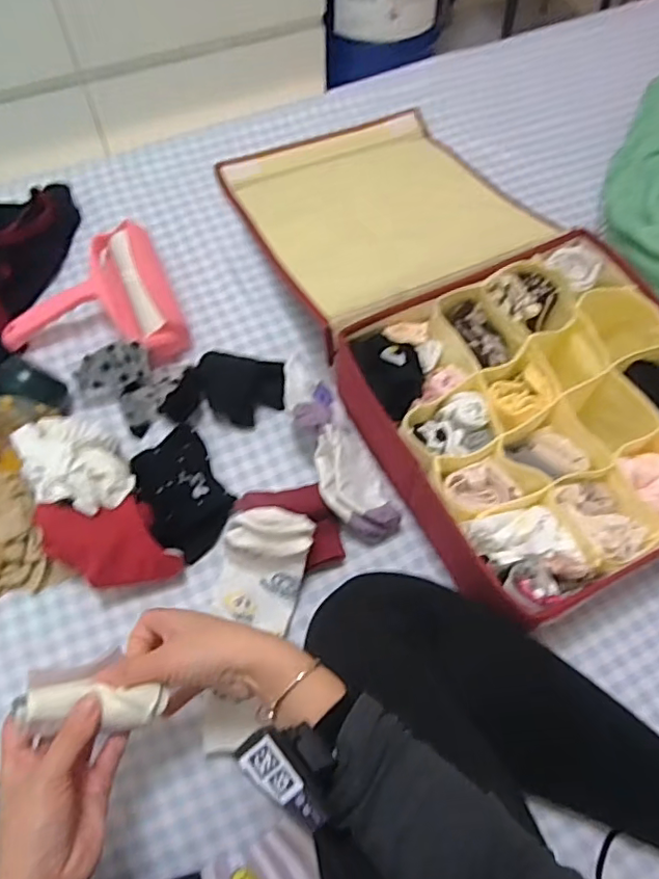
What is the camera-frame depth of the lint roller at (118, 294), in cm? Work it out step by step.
Opposite edges: (2, 334), (190, 334)
Real size parallel to the image plane: about 21.8 cm
Apparent size = 190 - 2 = 188 px
Focal length: about 590 px
Depth = focal length * real size / apparent size = 590 * 21.8 / 188 = 68.4 cm
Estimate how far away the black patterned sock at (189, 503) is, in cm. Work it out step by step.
Opposite edges: (149, 447), (207, 553)
Real size parallel to the image plane: about 12.3 cm
Apparent size = sqrt((207 - 149)^2 + (553 - 447)^2) = 121 px
Depth = focal length * real size / apparent size = 590 * 12.3 / 121 = 60.0 cm
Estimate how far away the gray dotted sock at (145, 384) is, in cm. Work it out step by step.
Opposite edges: (90, 353), (188, 421)
Real size parallel to the image plane: about 13.1 cm
Apparent size = sqrt((188 - 90)^2 + (421 - 353)^2) = 119 px
Depth = focal length * real size / apparent size = 590 * 13.1 / 119 = 64.9 cm
